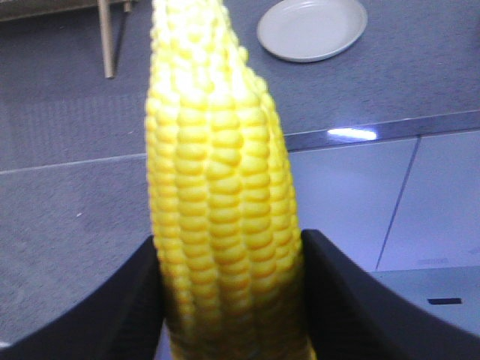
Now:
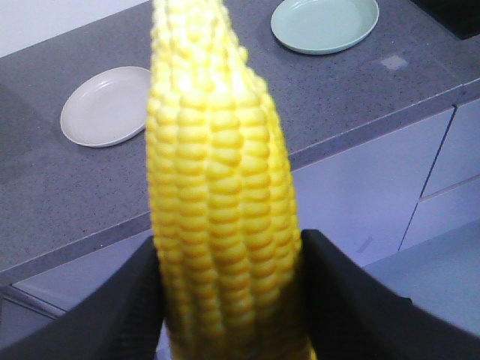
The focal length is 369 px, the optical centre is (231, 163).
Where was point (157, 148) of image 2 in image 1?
moved
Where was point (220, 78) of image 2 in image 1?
moved
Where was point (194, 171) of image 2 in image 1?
moved
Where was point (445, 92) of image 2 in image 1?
out of view
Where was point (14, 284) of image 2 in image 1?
hidden
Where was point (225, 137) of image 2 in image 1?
moved
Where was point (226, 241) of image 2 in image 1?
moved
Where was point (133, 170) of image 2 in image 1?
[376, 79]
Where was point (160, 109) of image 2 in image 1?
moved
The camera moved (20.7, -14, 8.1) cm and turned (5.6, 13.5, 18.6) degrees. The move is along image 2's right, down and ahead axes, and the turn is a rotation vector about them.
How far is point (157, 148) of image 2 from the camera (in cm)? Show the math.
Same point in image 1: it moved, so can't triangulate
Depth by eye ~ 9.3 cm
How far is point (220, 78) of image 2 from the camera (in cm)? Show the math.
Same point in image 1: it moved, so can't triangulate
Depth by eye ~ 9.2 cm
